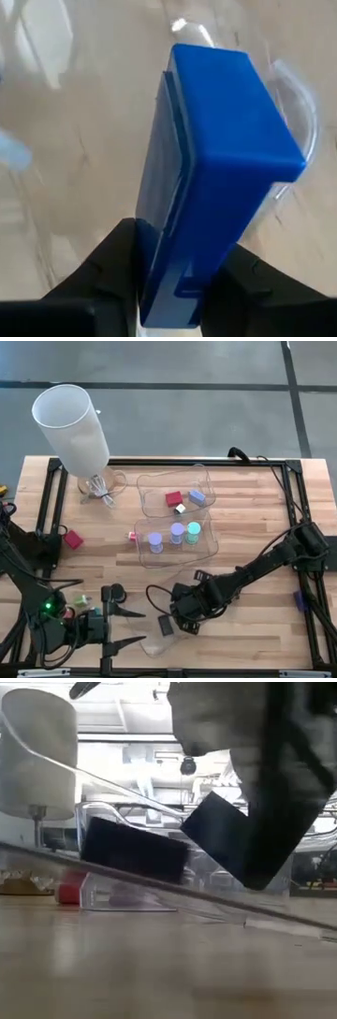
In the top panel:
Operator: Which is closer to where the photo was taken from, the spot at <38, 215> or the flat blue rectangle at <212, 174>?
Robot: flat blue rectangle at <212, 174>
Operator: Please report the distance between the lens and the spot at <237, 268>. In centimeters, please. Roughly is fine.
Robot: 7
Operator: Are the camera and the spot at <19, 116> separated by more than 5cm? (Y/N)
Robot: Y
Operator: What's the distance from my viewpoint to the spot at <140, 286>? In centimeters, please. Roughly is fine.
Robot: 8
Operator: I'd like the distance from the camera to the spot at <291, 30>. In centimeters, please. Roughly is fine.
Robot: 13
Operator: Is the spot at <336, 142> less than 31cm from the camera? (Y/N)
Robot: Y
